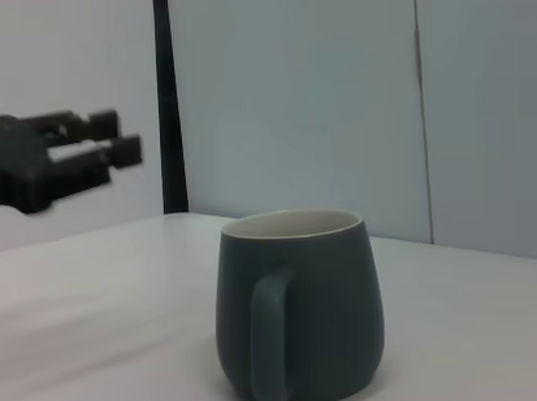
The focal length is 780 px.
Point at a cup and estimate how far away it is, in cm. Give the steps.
Pixel: (298, 306)
Endpoints: (217, 306), (381, 306)
Span in the image = 381 - 217 = 164 px
Real span ~ 8.6 cm
Depth = focal length * real span / span in the image = 780 * 8.6 / 164 = 40.9 cm
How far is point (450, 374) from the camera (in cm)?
42.4
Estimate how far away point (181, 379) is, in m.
0.44
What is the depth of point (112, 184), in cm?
93.2
